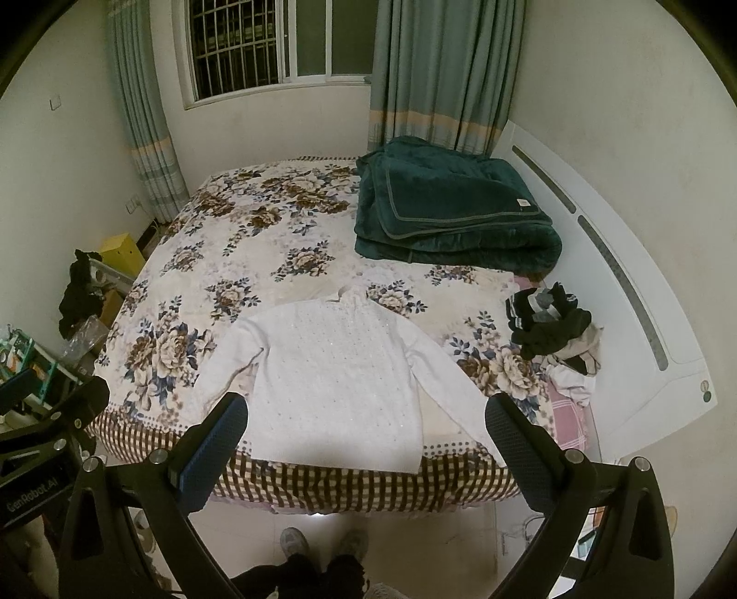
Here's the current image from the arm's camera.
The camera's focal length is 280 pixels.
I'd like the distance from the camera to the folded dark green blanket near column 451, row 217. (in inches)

36.7 in

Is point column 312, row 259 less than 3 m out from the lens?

yes

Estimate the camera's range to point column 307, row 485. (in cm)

60.1 cm

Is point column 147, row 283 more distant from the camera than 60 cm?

yes

